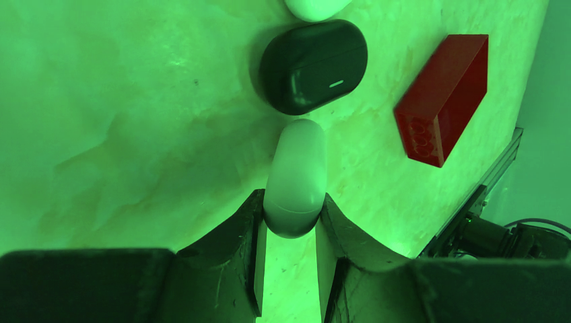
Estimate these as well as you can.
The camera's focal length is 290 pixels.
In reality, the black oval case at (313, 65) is 3.8 cm wide.
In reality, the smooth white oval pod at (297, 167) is 2.3 cm wide.
